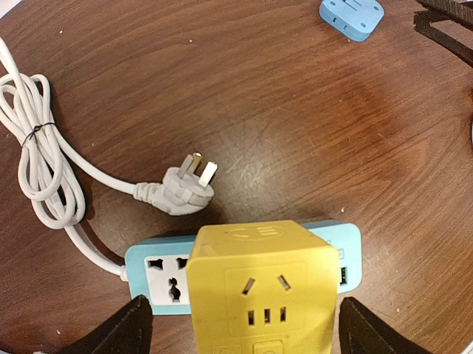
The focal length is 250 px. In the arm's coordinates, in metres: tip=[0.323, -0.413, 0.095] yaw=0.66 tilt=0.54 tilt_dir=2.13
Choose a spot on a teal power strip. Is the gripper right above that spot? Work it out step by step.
Teal power strip: pixel (159, 267)
Going straight down, the gripper lands at: (245, 312)
Offset right in the image ~ -0.052 m
Offset up in the image ~ 0.005 m
Image right, in the arm's axes = (cos(yaw), sin(yaw)) = (cos(0.66), sin(0.66)) = (0.790, 0.613)
Image up, in the arm's axes = (-sin(yaw), cos(yaw)) = (-0.613, 0.790)
Move = offset right * image right + offset up * image up = -0.052 * (0.790, 0.613) + 0.005 * (-0.613, 0.790) = (-0.044, -0.028) m
Goal = tip + move = (0.323, -0.413) + (-0.044, -0.028) = (0.279, -0.441) m
Length of the move = sqrt((-0.044)**2 + (-0.028)**2) = 0.052 m
Lined up (within 0.02 m)? 0.052 >= 0.02, so no
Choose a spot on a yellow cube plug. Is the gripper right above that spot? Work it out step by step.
Yellow cube plug: pixel (259, 290)
Going straight down, the gripper lands at: (245, 312)
Offset right in the image ~ 0.006 m
Offset up in the image ~ 0.012 m
Image right, in the arm's axes = (cos(yaw), sin(yaw)) = (cos(0.66), sin(0.66)) = (0.790, 0.613)
Image up, in the arm's axes = (-sin(yaw), cos(yaw)) = (-0.613, 0.790)
Move = offset right * image right + offset up * image up = 0.006 * (0.790, 0.613) + 0.012 * (-0.613, 0.790) = (-0.003, 0.013) m
Goal = tip + move = (0.323, -0.413) + (-0.003, 0.013) = (0.320, -0.400) m
Length of the move = sqrt((-0.003)**2 + 0.013**2) = 0.013 m
Lined up (within 0.02 m)? 0.013 < 0.02, so yes
